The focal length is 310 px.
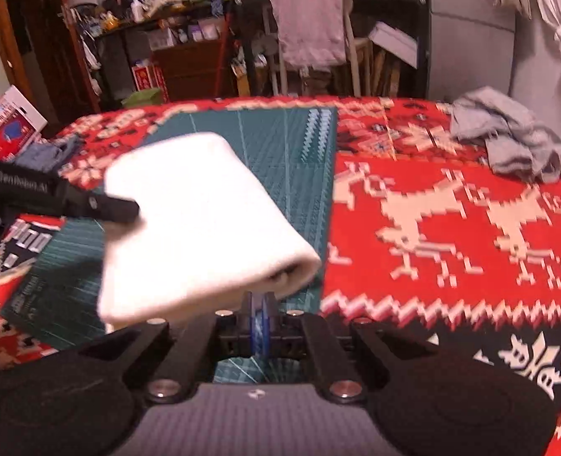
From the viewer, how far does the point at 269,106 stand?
506 mm

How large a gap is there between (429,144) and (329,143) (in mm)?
136

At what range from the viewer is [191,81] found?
67.90 inches

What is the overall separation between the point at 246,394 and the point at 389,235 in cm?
22.5

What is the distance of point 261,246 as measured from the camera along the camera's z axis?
20.0 centimetres

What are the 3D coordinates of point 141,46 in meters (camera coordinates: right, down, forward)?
(-1.037, -1.397, 1.907)

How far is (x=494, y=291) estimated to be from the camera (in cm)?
19.6

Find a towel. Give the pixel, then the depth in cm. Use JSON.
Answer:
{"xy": [305, 20], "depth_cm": 100.1}

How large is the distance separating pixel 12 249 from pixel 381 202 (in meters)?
0.44

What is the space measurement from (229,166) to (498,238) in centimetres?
25.9

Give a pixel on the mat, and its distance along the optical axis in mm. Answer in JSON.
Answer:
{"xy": [289, 145], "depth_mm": 387}

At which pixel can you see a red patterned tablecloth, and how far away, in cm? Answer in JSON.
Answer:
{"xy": [434, 220], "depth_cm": 26.3}

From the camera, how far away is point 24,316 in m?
0.21

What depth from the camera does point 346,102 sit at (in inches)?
19.44

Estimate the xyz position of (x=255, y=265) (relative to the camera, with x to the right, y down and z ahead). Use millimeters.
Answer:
(-15, 23, 190)

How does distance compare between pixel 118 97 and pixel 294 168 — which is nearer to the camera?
pixel 294 168

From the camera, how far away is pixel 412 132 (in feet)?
1.30

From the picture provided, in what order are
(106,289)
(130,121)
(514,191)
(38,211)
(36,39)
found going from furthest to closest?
(36,39) > (130,121) > (514,191) > (106,289) > (38,211)

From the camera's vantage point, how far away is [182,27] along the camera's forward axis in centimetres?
155.1

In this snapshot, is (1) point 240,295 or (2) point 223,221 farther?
(2) point 223,221

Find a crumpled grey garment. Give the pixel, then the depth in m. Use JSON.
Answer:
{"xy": [509, 141], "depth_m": 0.312}
